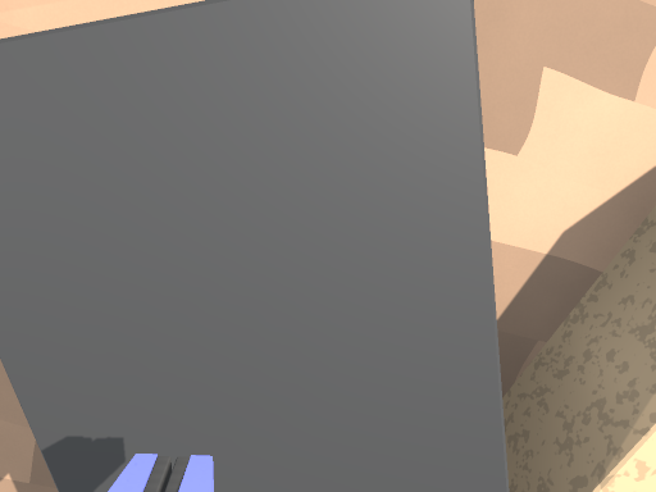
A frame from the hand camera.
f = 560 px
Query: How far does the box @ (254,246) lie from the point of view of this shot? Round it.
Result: Around 4 in
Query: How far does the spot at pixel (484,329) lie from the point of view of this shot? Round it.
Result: Around 5 in
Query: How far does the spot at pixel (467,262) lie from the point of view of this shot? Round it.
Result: Around 5 in
